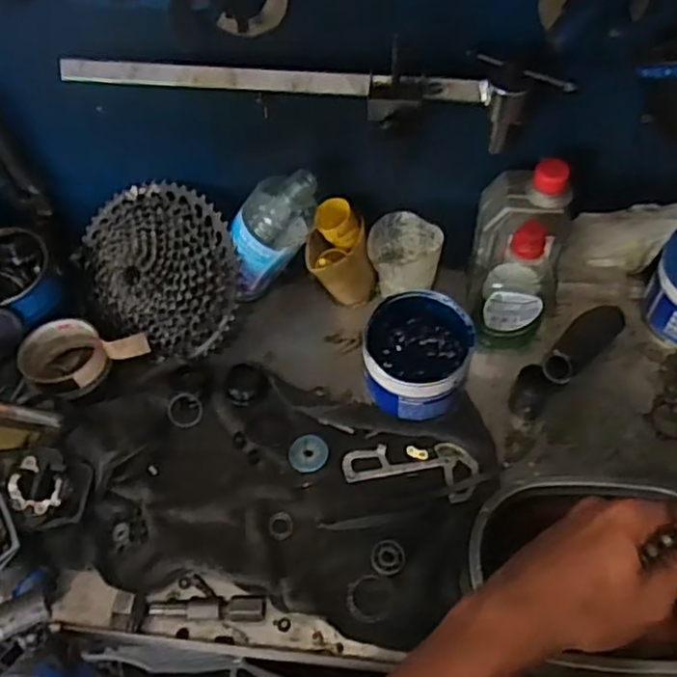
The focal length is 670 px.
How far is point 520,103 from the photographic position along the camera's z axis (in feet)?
1.841

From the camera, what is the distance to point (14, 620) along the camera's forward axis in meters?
0.491

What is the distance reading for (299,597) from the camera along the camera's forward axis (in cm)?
55.6

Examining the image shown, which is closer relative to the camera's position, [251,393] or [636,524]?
[636,524]

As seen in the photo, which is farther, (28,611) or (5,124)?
(5,124)

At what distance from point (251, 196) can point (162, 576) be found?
1.186 feet

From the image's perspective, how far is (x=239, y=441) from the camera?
0.658 m

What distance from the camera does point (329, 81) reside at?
56.1 cm

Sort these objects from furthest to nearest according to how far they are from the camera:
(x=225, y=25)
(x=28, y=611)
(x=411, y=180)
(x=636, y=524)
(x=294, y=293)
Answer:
(x=294, y=293) > (x=411, y=180) > (x=225, y=25) > (x=28, y=611) > (x=636, y=524)

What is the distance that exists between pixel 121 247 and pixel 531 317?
429mm

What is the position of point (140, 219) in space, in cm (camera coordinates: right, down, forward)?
(-20.8, -12.5, 70.2)

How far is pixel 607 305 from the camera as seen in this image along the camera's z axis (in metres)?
0.716

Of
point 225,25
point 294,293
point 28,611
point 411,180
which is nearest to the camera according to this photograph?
point 28,611

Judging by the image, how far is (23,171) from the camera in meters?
0.698

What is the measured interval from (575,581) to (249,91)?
458mm

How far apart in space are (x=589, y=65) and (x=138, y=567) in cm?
56.9

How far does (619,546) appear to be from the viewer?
0.363 meters

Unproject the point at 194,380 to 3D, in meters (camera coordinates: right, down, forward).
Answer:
(-0.148, 0.043, 0.688)

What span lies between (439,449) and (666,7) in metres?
0.408

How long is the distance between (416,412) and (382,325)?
0.092 m

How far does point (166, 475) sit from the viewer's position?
2.123ft

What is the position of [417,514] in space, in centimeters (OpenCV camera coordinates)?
(7.1, 15.8, 60.2)

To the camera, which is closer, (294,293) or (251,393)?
(251,393)
